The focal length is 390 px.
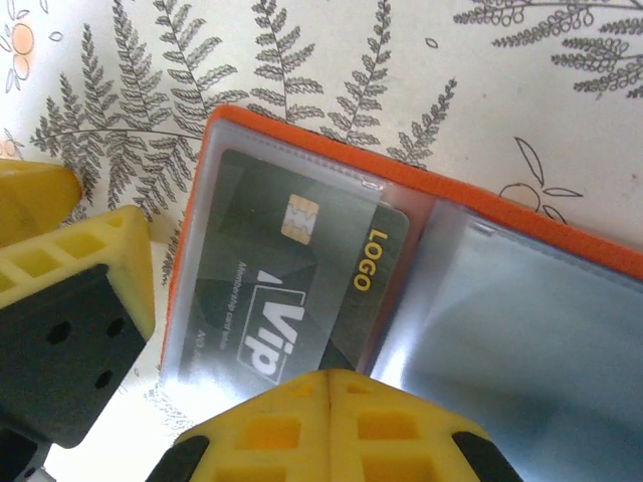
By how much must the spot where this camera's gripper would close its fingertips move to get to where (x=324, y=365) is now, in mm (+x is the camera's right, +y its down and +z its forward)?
(-1, -2, 11)

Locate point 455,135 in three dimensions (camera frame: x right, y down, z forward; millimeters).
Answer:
(30, -24, 90)

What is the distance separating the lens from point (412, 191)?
0.092 m

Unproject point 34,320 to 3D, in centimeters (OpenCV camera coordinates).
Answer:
(-6.2, 1.7, 8.3)

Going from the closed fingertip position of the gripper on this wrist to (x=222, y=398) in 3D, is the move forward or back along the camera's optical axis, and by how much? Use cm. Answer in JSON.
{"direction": "forward", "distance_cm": 3.2}

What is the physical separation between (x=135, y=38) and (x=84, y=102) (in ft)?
0.107

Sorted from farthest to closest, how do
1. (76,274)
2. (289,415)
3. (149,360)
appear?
(149,360) > (76,274) > (289,415)

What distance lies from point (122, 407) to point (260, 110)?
134mm

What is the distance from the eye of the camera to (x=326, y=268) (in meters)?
0.101

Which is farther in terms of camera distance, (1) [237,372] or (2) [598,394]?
(1) [237,372]

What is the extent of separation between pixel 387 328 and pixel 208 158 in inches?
2.71

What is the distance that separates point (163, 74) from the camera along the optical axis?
4.81 inches

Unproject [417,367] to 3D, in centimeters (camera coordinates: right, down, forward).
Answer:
(2.3, 3.1, 9.6)

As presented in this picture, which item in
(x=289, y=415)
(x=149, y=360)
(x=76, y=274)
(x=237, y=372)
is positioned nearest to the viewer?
(x=289, y=415)

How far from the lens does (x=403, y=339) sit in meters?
0.096

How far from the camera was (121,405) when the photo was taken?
161mm

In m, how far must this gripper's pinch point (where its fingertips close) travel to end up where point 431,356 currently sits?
0.026

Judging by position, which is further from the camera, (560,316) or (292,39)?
(292,39)

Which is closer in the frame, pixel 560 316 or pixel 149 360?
pixel 560 316

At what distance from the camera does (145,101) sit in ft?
0.417

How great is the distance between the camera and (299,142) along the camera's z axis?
103 mm

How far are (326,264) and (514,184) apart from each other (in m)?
0.048

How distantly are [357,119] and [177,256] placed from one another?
73 mm

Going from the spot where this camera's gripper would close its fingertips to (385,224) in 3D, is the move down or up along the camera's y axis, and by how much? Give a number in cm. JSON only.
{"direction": "up", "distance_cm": 3.9}

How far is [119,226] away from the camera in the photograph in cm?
12.1

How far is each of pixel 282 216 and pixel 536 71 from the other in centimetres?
6.7

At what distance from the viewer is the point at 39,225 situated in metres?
0.139
